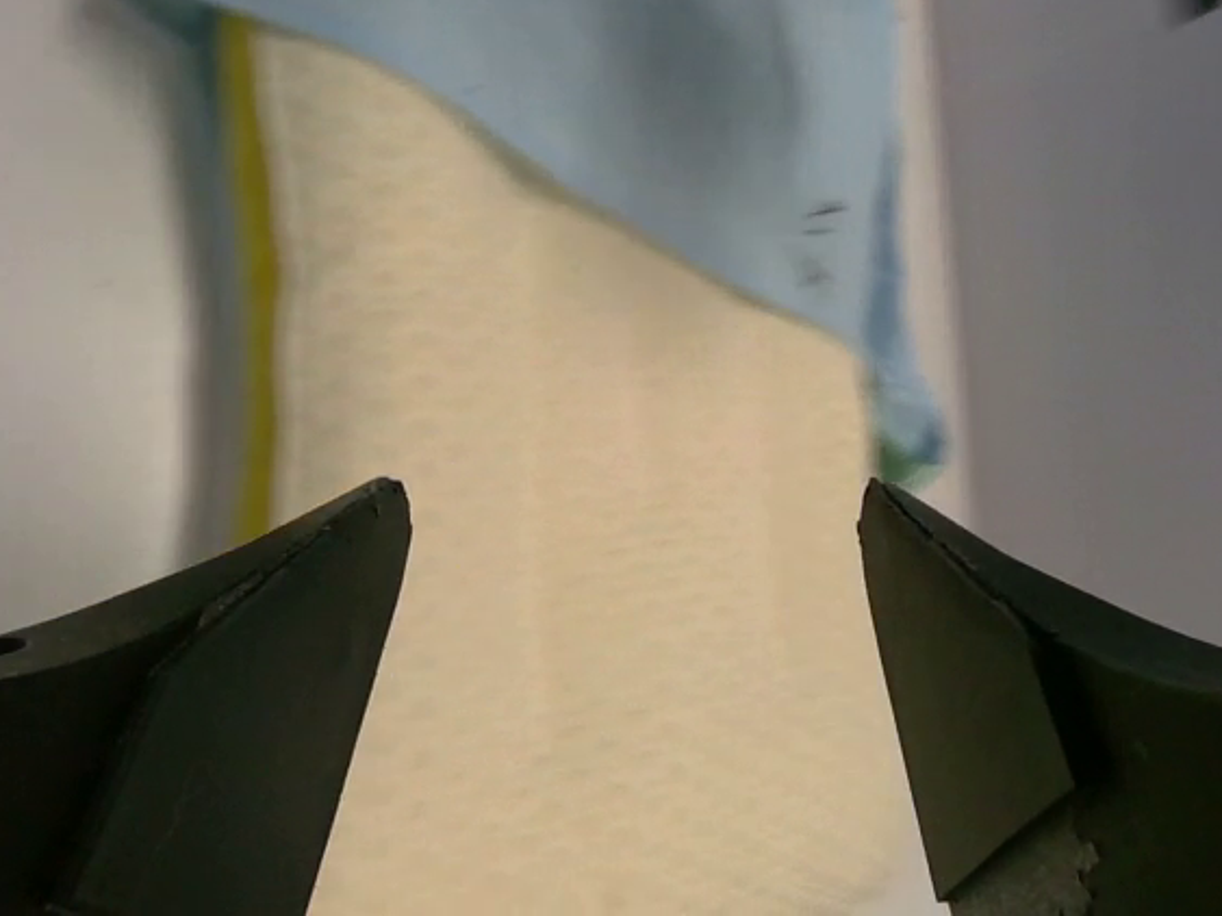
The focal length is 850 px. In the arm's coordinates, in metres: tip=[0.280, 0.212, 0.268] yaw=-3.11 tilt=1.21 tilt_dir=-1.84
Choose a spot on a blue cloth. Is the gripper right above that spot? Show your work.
Blue cloth: pixel (676, 37)
Spot straight below the gripper: (336, 542)
Error right in the image ~ 0.128 m
Error up in the image ~ 0.236 m
Image right, in the arm's axes = (cos(yaw), sin(yaw)) = (cos(-3.11), sin(-3.11)) = (-1.000, -0.032)
Image up, in the arm's axes = (-sin(yaw), cos(yaw)) = (0.032, -1.000)
Move = error right * image right + error up * image up = 0.128 * (-1.000, -0.032) + 0.236 * (0.032, -1.000) = (-0.120, -0.240) m
Goal = tip + move = (0.280, 0.212) + (-0.120, -0.240) = (0.160, -0.028) m
Length of the move = sqrt((-0.120)**2 + (-0.240)**2) = 0.268 m
Lined up (within 0.02 m)? 0.268 >= 0.02, so no
